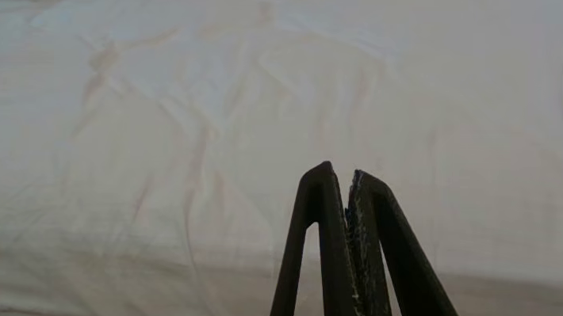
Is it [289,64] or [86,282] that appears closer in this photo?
[86,282]

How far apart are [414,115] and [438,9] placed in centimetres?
22.5

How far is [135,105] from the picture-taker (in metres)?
0.47

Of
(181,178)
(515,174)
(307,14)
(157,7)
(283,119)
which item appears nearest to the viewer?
(515,174)

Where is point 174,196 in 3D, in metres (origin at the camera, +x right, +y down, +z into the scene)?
(-0.080, 0.030, 0.387)

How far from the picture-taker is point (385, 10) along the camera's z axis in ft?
1.97

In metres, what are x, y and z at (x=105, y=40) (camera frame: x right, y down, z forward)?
(-0.193, -0.127, 0.590)

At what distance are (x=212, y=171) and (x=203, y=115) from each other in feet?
0.23

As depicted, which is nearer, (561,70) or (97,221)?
(97,221)

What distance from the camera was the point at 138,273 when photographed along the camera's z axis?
1.232ft

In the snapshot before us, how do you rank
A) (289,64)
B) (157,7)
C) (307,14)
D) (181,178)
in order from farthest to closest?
1. (157,7)
2. (307,14)
3. (289,64)
4. (181,178)

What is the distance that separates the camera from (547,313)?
0.32 meters

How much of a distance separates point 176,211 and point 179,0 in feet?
1.26

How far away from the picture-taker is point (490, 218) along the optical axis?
344 millimetres

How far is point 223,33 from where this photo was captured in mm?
584

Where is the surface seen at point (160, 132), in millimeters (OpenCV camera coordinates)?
(-101, -20, 437)

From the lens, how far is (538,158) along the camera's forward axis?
0.37 m

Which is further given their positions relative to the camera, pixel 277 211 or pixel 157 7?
pixel 157 7

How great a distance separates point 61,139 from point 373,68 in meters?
0.28

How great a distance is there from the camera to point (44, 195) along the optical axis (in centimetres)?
40.0

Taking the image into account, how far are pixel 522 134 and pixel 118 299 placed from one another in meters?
0.34

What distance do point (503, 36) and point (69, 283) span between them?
464 millimetres

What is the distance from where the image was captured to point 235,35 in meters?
0.58
